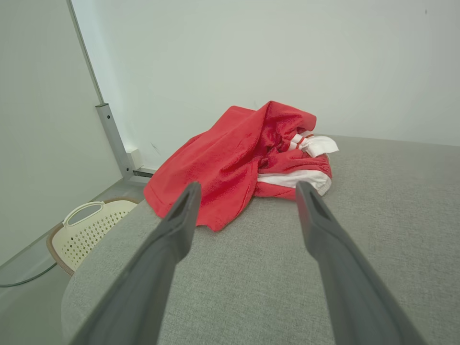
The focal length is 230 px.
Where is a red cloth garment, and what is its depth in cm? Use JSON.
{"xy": [246, 151], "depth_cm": 31.5}
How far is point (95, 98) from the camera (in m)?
0.797
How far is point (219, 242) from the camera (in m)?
0.273
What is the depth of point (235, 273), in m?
0.240
